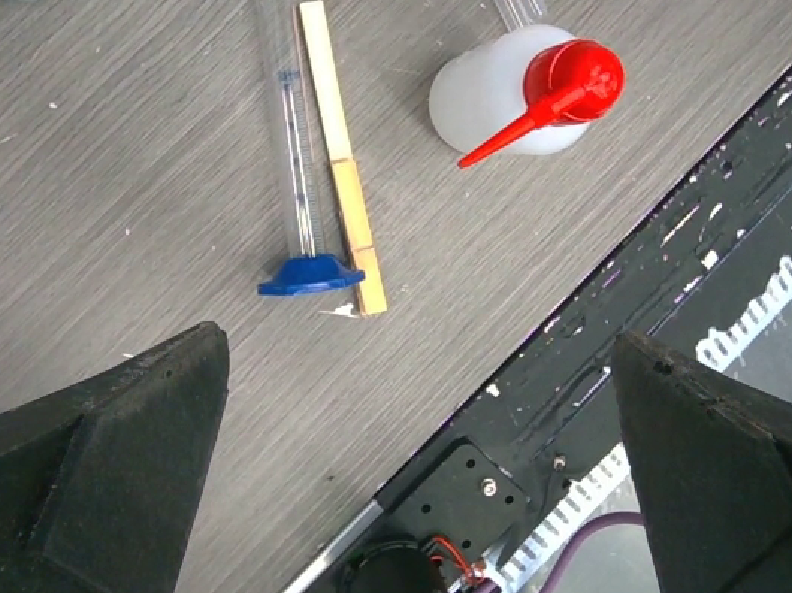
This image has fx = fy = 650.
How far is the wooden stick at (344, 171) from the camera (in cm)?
35.6
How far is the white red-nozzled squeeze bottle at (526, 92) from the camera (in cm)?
29.2
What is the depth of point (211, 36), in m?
0.34
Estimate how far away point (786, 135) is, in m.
0.45
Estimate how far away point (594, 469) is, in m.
0.45
